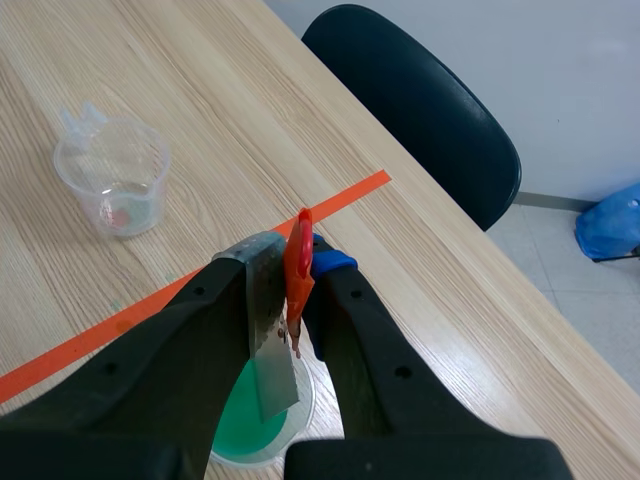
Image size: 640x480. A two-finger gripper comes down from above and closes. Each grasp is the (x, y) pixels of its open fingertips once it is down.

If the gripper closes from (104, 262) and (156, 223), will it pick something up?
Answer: No

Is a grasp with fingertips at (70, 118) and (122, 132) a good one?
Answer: No

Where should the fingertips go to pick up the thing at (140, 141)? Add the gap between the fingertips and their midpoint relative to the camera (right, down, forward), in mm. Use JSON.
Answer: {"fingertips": [[49, 151], [106, 164]], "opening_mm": 50, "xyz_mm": [-234, -76, 366]}

